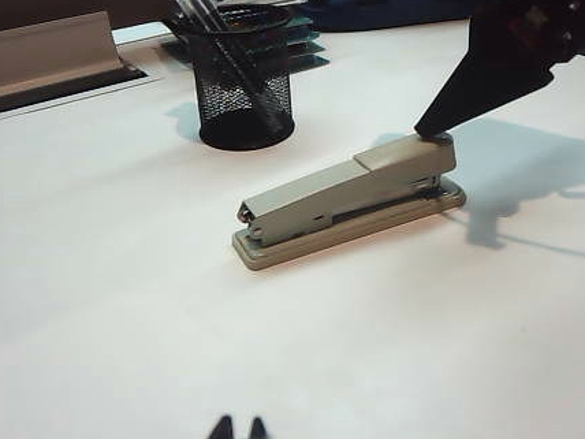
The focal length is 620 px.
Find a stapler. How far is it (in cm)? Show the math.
Pixel: (392, 183)
Edges: (234, 234), (454, 164)
Apparent size = √((454 - 234)² + (234 - 164)²) = 231 px
Real size ≈ 15.2 cm
Depth = focal length × real size / apparent size = 620 × 15.2 / 231 = 40.8 cm
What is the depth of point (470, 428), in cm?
26.8
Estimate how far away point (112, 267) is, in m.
0.383
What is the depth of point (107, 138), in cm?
54.8
